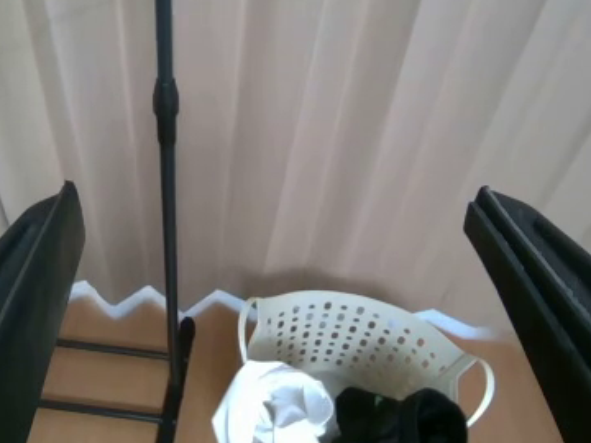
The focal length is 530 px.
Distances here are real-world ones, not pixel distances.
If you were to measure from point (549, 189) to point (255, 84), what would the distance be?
661 millimetres

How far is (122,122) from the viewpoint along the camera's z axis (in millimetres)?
1066

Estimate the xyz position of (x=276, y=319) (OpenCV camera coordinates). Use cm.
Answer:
(-4.3, 21.2, 115.7)

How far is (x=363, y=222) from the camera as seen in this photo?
3.995 feet

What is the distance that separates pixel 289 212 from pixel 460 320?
64.2 centimetres

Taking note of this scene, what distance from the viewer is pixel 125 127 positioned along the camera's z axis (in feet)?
3.551

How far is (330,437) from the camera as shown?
976 millimetres

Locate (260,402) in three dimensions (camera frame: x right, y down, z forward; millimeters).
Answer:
(-63, 320, 936)

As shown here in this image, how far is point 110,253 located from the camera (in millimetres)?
1291

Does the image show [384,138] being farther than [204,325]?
No

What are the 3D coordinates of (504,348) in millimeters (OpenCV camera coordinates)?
(591, 364, 1583)

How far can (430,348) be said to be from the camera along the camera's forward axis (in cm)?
117.8

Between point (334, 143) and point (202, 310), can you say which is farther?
point (202, 310)

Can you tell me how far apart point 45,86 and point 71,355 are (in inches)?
27.58

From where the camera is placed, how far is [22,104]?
3.270 ft

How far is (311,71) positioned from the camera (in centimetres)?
96.3

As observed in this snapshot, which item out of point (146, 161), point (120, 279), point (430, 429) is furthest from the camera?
point (120, 279)

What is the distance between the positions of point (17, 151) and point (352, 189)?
0.709 m

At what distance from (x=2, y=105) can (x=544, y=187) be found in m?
1.113

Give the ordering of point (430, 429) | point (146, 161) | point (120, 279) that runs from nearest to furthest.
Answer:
point (430, 429)
point (146, 161)
point (120, 279)

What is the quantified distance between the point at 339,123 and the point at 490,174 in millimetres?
337

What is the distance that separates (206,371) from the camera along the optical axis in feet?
4.458
